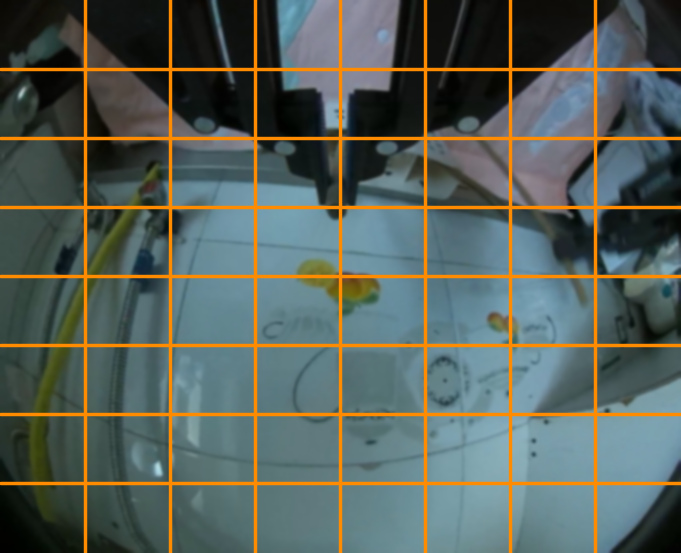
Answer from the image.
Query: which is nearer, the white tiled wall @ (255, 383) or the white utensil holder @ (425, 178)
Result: the white tiled wall
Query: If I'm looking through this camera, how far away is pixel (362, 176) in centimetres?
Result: around 9.5cm
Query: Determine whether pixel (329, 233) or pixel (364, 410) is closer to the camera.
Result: pixel (364, 410)
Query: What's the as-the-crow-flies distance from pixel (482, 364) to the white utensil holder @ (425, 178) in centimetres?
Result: around 27.5cm
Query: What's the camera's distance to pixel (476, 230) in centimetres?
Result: around 40.5cm
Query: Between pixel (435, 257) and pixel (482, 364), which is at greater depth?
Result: pixel (435, 257)
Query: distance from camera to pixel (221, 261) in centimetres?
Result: around 29.3cm
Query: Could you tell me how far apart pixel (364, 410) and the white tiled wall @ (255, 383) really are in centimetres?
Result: around 11.5cm
